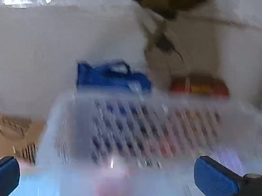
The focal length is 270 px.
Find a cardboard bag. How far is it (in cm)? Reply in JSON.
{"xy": [8, 135], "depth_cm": 96.4}
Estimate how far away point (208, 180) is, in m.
0.119
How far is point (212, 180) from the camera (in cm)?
11.5
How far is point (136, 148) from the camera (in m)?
0.385
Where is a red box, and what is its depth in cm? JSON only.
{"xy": [198, 86], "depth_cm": 106.8}
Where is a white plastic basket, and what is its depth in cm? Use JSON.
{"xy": [250, 130], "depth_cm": 34.8}
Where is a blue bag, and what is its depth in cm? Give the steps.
Pixel: (111, 75)
Endpoints: (76, 72), (147, 77)
Size in pixels = √((147 − 76)² + (77 − 72)²) = 71 px
Actual size ≈ 25.8 cm
Depth = focal length × actual size ÷ size in pixels = 270 × 25.8 ÷ 71 = 98.1 cm
